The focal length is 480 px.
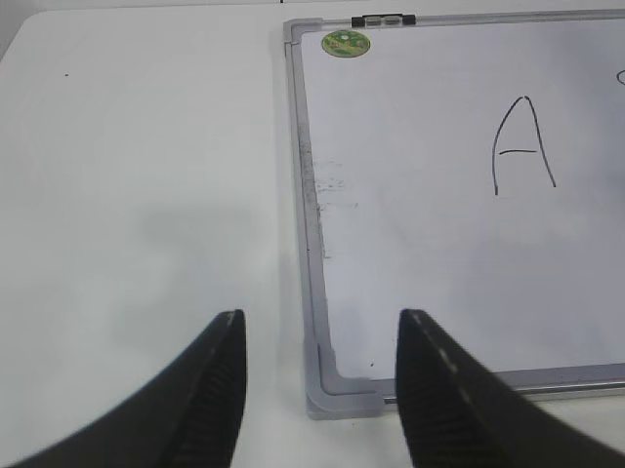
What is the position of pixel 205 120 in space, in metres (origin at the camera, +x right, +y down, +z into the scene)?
(-0.104, -0.096, 0.470)

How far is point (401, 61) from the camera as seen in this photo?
0.52 m

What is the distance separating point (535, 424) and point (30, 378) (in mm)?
329

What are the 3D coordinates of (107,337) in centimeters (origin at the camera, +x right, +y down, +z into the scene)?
(-13.9, 8.1, 32.9)

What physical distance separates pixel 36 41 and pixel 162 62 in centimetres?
15.8

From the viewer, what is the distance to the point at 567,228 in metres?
0.38

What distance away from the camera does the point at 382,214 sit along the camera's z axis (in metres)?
0.39

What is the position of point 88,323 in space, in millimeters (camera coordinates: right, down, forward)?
(-155, 73, 335)

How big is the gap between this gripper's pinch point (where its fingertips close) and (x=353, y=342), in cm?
20.6

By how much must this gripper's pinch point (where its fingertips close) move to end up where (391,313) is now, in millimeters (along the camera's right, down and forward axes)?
(52, 34, 211)

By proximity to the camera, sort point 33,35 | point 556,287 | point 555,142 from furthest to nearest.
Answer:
point 33,35
point 555,142
point 556,287

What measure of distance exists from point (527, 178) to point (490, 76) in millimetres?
144

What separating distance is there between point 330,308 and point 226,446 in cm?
23.6

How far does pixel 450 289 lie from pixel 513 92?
0.809 ft

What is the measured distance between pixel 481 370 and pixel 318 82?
17.29 inches

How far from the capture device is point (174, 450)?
0.07 metres

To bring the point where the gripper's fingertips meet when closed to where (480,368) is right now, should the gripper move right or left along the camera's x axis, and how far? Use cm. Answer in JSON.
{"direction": "right", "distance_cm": 2.9}

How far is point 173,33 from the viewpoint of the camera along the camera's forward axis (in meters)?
0.57

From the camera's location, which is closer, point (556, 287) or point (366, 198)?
point (556, 287)

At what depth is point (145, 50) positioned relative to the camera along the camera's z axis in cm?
54.5

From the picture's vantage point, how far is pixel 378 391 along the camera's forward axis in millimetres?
296

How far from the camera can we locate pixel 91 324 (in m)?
0.34

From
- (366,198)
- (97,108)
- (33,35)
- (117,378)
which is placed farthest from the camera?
(33,35)

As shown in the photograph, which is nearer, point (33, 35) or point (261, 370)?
point (261, 370)

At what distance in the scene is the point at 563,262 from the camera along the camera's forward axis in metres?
0.36

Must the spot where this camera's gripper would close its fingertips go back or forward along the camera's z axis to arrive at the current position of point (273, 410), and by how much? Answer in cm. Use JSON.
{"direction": "forward", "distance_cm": 17.7}

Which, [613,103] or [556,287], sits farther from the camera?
[613,103]
